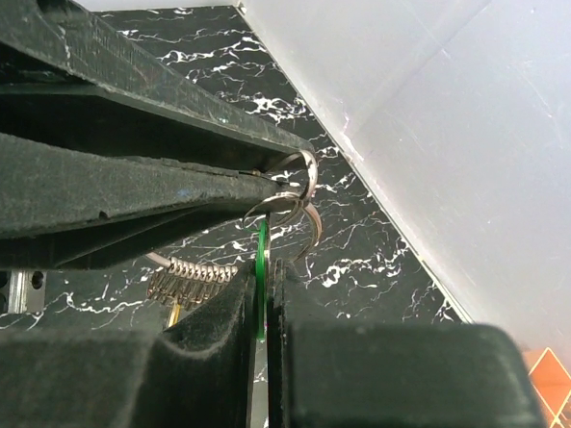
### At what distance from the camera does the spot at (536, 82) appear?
48.7 centimeters

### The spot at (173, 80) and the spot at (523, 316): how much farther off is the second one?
50.5 centimeters

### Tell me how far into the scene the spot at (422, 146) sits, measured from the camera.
62.7 centimeters

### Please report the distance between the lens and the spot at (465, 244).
62.7 centimeters

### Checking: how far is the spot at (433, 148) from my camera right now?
61.4 centimeters

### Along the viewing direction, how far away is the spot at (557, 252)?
53.3 centimeters

